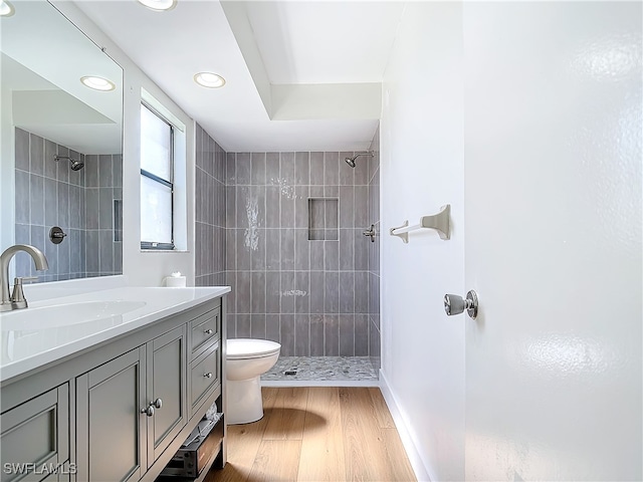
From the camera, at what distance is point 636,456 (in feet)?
1.29

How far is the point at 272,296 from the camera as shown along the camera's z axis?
12.9 feet

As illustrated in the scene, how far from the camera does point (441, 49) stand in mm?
1401

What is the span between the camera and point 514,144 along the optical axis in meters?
0.65

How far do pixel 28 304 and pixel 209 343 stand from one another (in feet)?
2.15

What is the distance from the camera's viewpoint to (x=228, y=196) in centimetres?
392

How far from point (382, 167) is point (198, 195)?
54.0 inches

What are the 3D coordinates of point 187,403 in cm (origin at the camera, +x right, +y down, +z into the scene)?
(-47, 57, 143)

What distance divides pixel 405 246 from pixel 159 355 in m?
1.29

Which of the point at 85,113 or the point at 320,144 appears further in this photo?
the point at 320,144

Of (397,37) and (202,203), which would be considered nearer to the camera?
(397,37)

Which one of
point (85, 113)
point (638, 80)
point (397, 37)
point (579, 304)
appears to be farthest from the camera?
point (397, 37)

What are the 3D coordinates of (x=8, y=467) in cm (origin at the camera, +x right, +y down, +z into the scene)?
(-50, 36, 65)

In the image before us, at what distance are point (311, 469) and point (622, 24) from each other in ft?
6.52

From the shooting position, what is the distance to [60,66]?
59.1 inches

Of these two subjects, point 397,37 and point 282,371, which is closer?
point 397,37

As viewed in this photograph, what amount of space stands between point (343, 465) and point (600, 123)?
1917 mm

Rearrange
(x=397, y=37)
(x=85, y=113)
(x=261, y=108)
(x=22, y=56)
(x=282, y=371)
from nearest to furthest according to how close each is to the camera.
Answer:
(x=22, y=56), (x=85, y=113), (x=397, y=37), (x=261, y=108), (x=282, y=371)

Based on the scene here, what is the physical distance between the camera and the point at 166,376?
1.25 metres

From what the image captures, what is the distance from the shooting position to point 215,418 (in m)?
1.80

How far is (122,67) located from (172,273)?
117 centimetres

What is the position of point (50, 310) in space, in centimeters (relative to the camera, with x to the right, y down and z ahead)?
(-83, 22, 125)

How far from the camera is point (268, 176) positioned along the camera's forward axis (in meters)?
3.92
